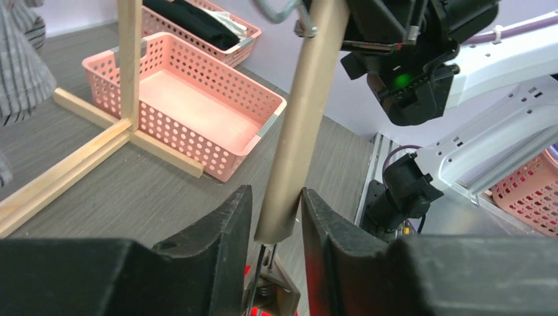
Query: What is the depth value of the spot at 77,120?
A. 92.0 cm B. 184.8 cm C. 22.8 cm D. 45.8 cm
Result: D
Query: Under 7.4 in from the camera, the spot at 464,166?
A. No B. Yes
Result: A
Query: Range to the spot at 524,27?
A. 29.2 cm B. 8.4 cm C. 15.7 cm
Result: A
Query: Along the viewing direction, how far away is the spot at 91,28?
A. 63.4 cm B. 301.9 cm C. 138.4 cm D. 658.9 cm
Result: A
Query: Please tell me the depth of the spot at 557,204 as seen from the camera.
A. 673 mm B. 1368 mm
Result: A
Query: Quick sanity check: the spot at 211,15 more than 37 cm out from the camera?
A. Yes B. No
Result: A
